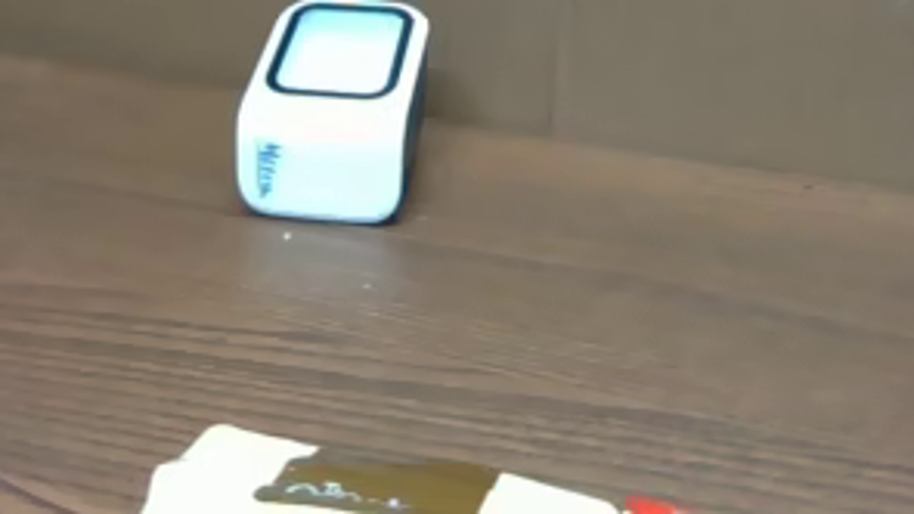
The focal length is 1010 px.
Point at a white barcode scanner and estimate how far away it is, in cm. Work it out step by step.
Location: (329, 119)
Endpoints: (243, 100), (419, 117)
Size in the image = sqrt((419 - 243)^2 + (117 - 100)^2) = 177 px
True size ≈ 9.3 cm
Depth = focal length * true size / size in the image = 1010 * 9.3 / 177 = 53.1 cm
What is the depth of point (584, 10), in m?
0.610
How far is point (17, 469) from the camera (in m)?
0.360
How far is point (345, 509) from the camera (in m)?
0.310
